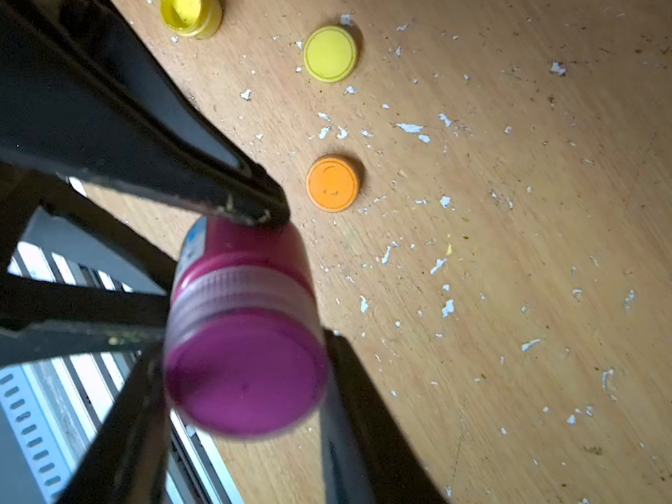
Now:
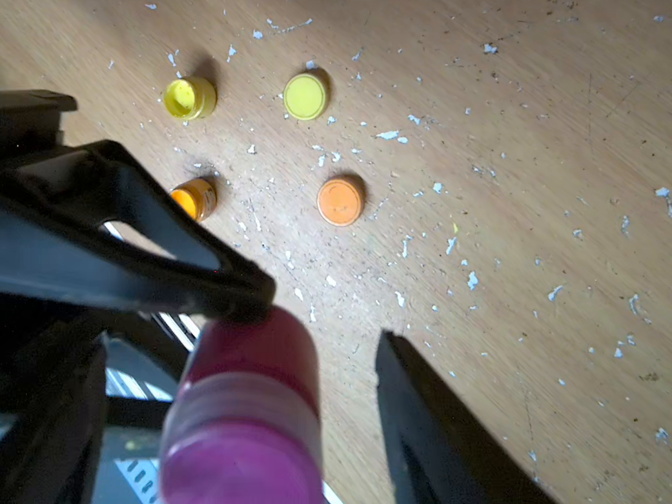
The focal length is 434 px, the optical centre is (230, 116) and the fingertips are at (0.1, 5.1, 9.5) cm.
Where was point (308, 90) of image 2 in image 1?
[335, 48]
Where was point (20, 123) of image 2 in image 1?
out of view
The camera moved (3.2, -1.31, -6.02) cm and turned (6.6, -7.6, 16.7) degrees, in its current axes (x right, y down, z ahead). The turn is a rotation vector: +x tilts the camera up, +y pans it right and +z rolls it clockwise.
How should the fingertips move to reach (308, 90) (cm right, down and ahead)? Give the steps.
In image 1: (335, 48)
Lens distortion: small
Without the rotation = (335, 48) rotated by (-6.6, 7.6, -16.7) degrees = (378, 60)
Shift in x = 378 - 308 = 70 px
Pixels from centre = 378 - 230 = 148 px
Depth = (focal length × move right - pixels from centre × move ahead) / shift = (434 × 3.2 - 148 × (-6.02)) / 70 = (1388.8 - (-890.96)) / 70 = 2279.76 / 70 = 32.6 cm
Right of the camera ≈ 5.9 cm
Down from the camera ≈ -1.8 cm
From the fingertips = (right, down, depth) - fingertips = (5.9, -1.8, 32.6) - (0.1, 5.1, 9.5) = (5.8, -6.9, 23.1) cm
Between the fingers? no
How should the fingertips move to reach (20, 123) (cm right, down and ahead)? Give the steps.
In image 1: out of view, so can't triangulate
Estimated depth ≈ 12.9 cm
Right of the camera = (x - centre x) × depth / focal length = (20 - 230) × 12.9 / 434 = -6.2 cm
Down from the camera = (y - centre y) × depth / focal length = (123 - 116) × 12.9 / 434 = 0.2 cm
From the fingertips = (right, down, depth) - fingertips = (-6.2, 0.2, 12.9) - (0.1, 5.1, 9.5) = (-6.3, -4.9, 3.4) cm
Between the fingers? no
